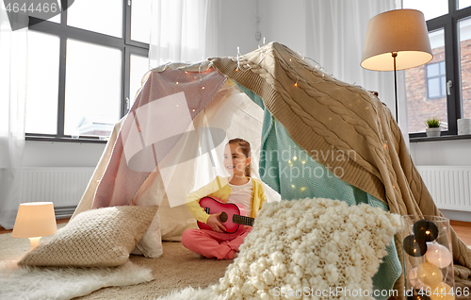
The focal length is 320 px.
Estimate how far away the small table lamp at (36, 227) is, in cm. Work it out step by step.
Edges: (31, 202), (31, 250)
Actual size ~ 20.9 cm
Size in the image = 250 - 202 = 48 px
Distance = focal length * actual size / size in the image = 320 * 20.9 / 48 = 139.3 cm
